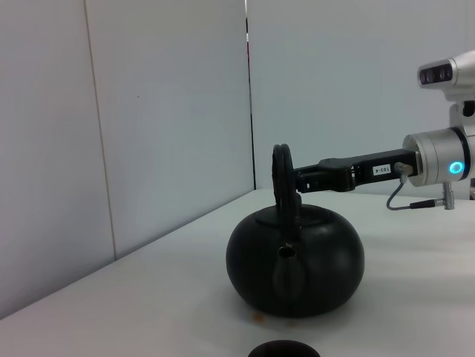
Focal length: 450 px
(1) Does the handle fit in 40 millimeters of space side to side?
Solution: Yes.
(2) How long is the handle in actual size? [mm]
Solution: 75 millimeters.
(3) Quick check: how far is the teapot near x=296, y=259 from the handle near x=282, y=174? [mm]
Solution: 77 millimeters.
